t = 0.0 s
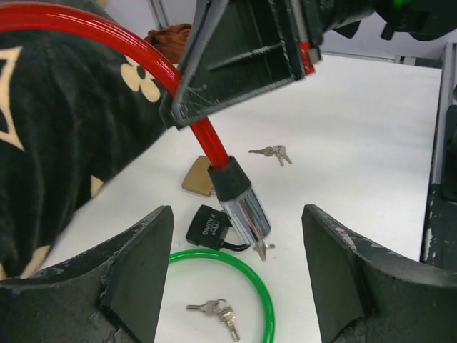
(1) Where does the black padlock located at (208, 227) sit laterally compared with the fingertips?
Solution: 4.3cm left.
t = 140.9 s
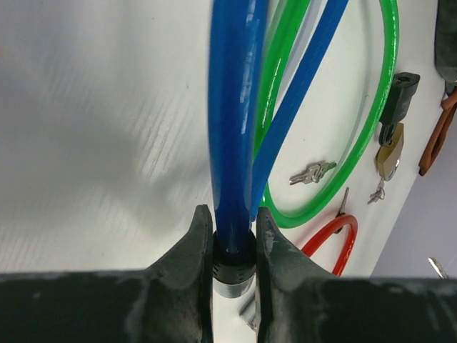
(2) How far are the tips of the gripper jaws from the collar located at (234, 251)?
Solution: Around 3.9cm.
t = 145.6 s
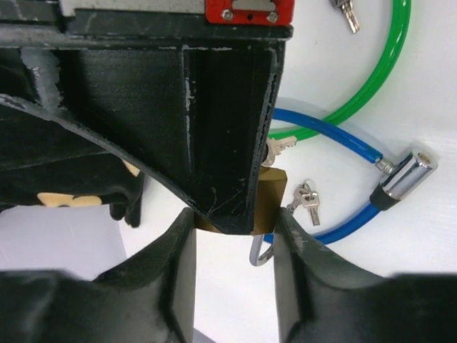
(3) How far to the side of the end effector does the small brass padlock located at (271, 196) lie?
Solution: 1.4cm right.
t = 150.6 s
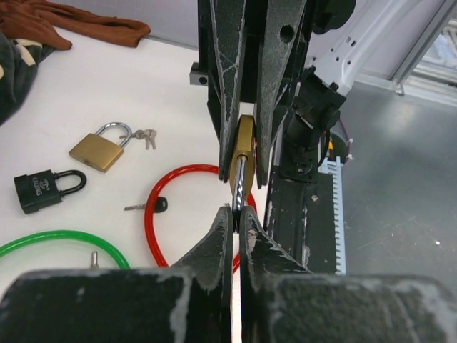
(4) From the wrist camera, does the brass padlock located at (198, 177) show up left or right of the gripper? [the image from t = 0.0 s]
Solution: Left.
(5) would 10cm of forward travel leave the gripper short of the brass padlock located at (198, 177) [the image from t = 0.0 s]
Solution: Yes.
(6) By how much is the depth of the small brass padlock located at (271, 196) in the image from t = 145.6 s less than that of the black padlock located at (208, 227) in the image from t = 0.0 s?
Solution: 29.8cm.
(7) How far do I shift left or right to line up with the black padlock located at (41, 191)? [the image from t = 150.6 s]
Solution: 27.7cm left.
